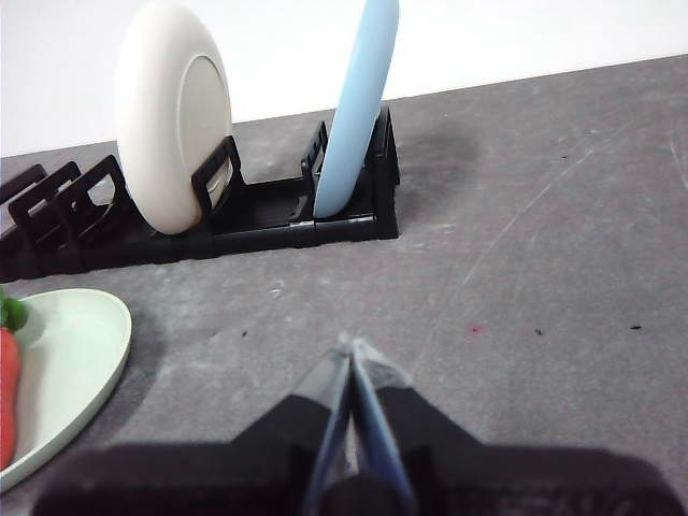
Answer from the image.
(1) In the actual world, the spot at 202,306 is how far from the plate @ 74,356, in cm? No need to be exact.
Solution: 9cm
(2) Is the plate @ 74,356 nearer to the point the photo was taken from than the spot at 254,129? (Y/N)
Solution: Y
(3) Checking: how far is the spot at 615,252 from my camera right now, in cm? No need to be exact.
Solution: 34cm
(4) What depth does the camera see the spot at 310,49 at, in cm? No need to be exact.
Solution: 73cm
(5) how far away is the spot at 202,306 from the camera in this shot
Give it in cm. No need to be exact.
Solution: 38cm
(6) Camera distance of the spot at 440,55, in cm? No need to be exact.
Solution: 71cm
